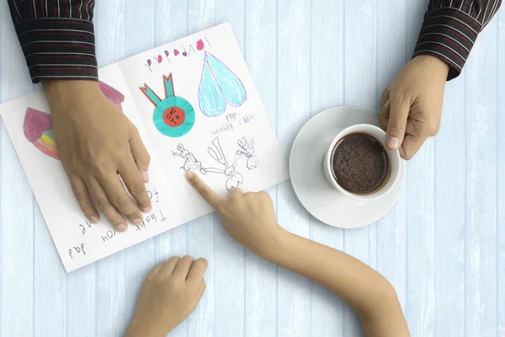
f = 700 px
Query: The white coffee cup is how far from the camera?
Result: about 87.4 centimeters
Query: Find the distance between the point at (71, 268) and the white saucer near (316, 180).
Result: about 33.4 centimeters
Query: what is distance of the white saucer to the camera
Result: about 90.9 centimeters
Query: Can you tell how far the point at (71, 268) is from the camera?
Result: about 89.0 centimeters
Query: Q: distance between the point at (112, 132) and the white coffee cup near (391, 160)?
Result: about 34.9 centimeters
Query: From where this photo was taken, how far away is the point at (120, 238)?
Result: about 89.4 centimeters
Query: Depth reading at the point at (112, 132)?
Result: about 85.4 centimeters
